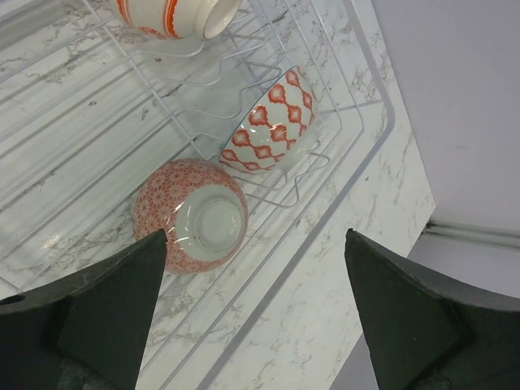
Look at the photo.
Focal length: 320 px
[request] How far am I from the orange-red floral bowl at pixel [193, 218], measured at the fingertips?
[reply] approx. 12.9 cm
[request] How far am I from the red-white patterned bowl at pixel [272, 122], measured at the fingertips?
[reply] approx. 13.5 cm
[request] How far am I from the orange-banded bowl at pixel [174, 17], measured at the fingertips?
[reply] approx. 17.7 cm
